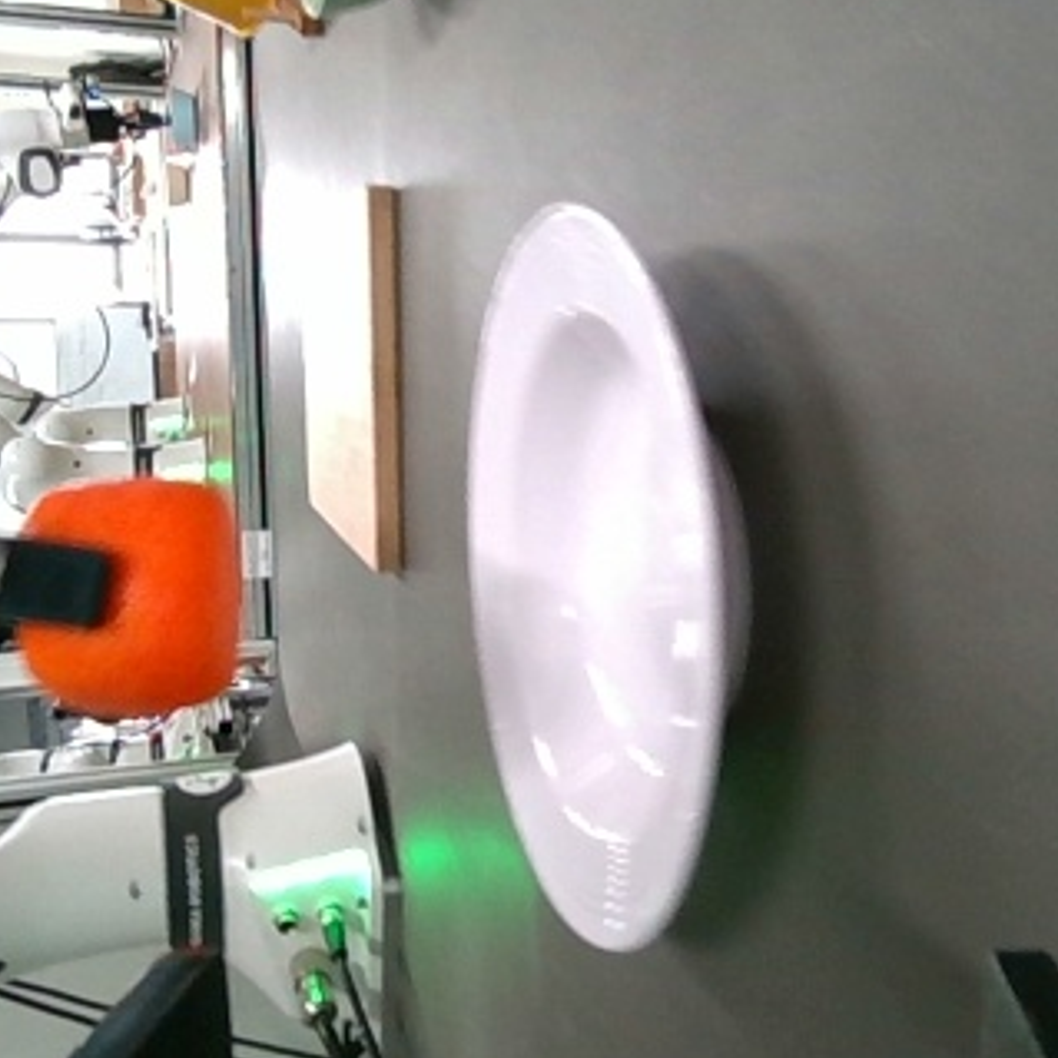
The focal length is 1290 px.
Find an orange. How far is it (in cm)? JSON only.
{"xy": [137, 595], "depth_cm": 46.8}
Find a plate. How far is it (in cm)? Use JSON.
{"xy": [608, 621], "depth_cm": 42.0}
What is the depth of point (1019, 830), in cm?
24.9
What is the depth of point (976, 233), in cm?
25.2
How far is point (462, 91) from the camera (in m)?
0.614
